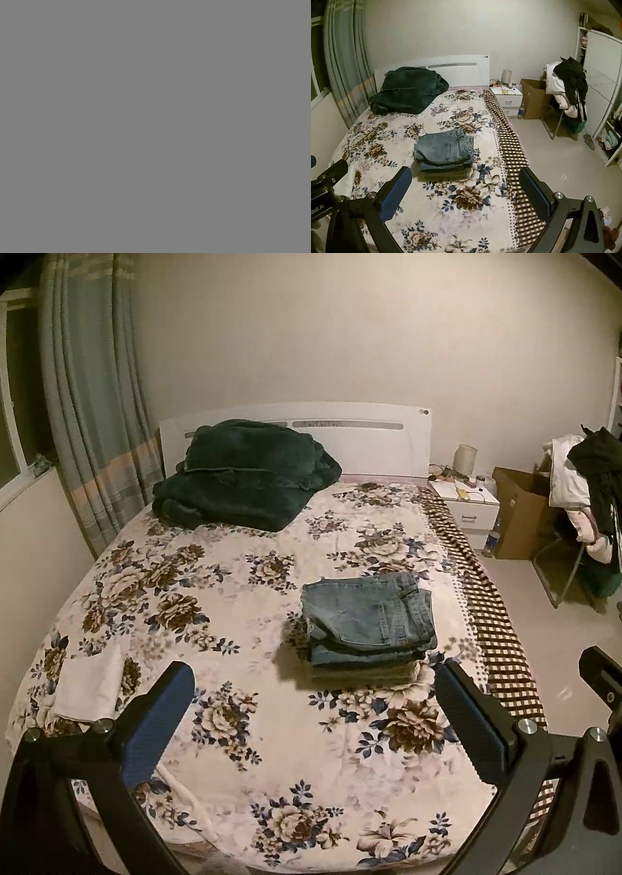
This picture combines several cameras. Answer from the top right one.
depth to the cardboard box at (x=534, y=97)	1.78 m
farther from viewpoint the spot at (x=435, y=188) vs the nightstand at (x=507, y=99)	the nightstand at (x=507, y=99)
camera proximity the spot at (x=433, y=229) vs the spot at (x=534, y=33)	the spot at (x=433, y=229)
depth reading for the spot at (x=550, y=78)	1.45 m
